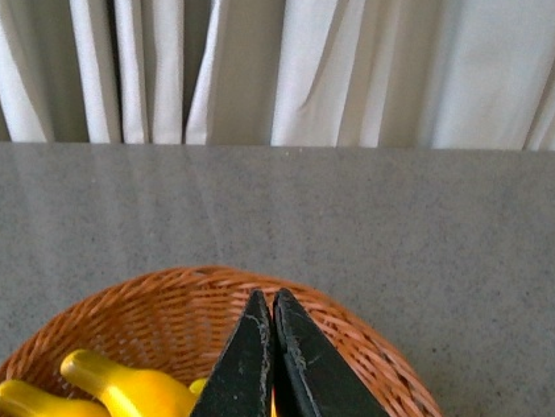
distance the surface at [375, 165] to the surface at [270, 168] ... 11.5 cm
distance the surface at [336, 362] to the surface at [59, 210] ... 47.5 cm
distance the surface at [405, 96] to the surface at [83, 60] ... 36.0 cm
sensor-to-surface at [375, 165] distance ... 59.1 cm
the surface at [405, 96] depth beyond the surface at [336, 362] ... 52.2 cm
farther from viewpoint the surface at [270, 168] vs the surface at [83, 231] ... The surface at [270, 168]
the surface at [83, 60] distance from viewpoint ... 54.8 cm
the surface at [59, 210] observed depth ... 49.8 cm
